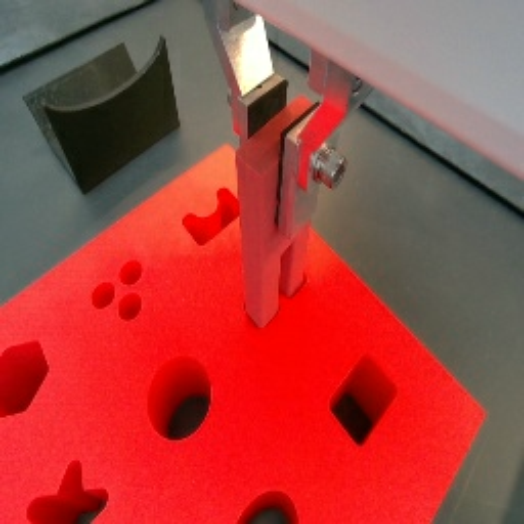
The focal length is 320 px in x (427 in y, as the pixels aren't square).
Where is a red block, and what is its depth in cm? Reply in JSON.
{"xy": [330, 412], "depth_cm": 17.2}
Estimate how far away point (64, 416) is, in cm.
17.0
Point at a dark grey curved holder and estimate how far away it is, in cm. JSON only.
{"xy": [101, 115], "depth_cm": 28.8}
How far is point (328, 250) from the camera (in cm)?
22.0
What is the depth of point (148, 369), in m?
0.182
